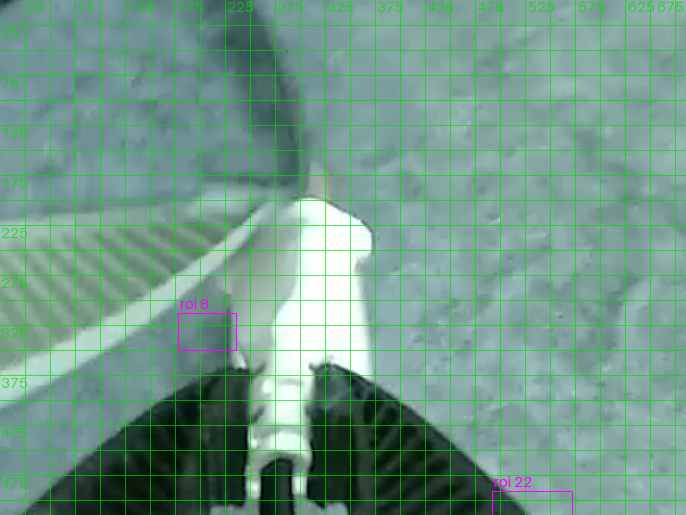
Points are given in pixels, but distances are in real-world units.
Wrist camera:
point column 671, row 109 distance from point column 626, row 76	14 millimeters
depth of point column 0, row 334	97 millimeters
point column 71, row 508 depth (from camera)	93 millimeters
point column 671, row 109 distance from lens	217 millimeters
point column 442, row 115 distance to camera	216 millimeters
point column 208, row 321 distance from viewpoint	210 millimeters
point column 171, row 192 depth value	213 millimeters
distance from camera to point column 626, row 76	218 millimeters
